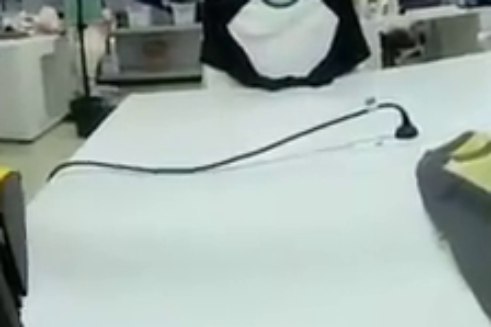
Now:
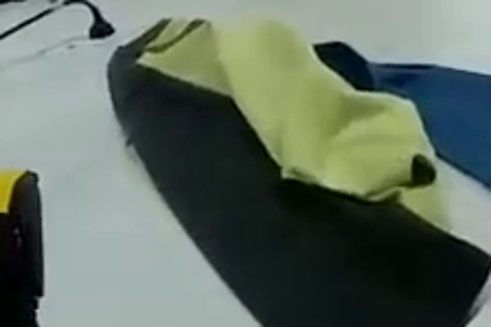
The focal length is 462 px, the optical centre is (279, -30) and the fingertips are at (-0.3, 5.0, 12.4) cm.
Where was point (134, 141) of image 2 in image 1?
[446, 240]
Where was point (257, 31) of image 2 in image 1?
out of view
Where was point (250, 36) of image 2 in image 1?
out of view
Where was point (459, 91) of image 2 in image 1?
out of view
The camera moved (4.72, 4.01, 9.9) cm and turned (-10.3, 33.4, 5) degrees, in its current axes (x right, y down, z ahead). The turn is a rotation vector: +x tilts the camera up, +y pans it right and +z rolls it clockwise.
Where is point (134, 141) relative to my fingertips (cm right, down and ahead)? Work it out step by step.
Same point in image 1: (446, 240)
Lens distortion: too large to triangulate
Estimated depth ≈ 30.5 cm
Right of the camera ≈ -10.4 cm
Down from the camera ≈ 12.3 cm
Offset = (right, down, depth) - fingertips = (-10.4, 12.3, 30.5) - (-0.3, 5.0, 12.4) = (-10.1, 7.3, 18.1) cm
Would the fingertips close on that exact spot? no
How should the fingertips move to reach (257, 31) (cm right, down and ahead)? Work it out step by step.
Same point in image 1: out of view, so can't triangulate
Estimated depth ≈ 38.7 cm
Right of the camera = (x - centre x) · depth / focal length = (257 - 279) · 38.7 / 462 = -1.8 cm
Down from the camera = (y - centre y) · depth / focal length = (31 - (-30)) · 38.7 / 462 = 5.1 cm
Offset = (right, down, depth) - fingertips = (-1.8, 5.1, 38.7) - (-0.3, 5.0, 12.4) = (-1.5, 0.1, 26.3) cm
Would the fingertips close on that exact spot? no
